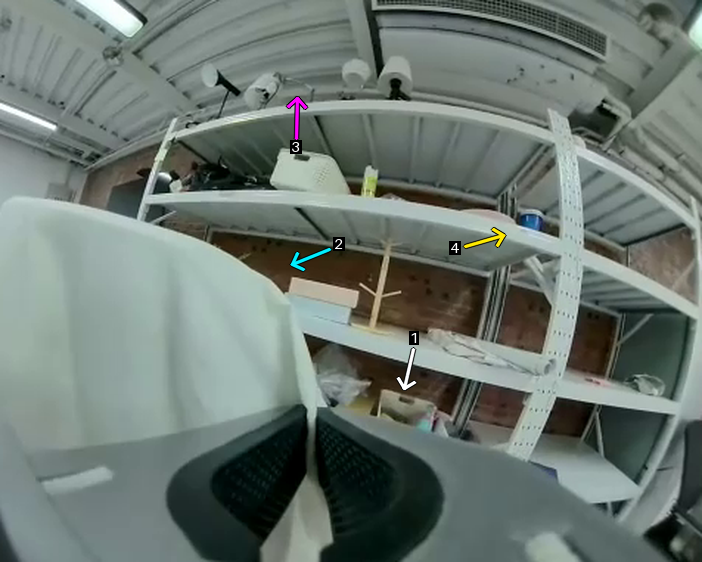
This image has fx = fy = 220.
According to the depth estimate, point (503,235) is 0.61 metres from the camera.
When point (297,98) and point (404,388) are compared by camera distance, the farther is point (297,98).
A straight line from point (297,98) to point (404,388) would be 2.16 metres long.
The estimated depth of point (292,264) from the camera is 1.40 metres.
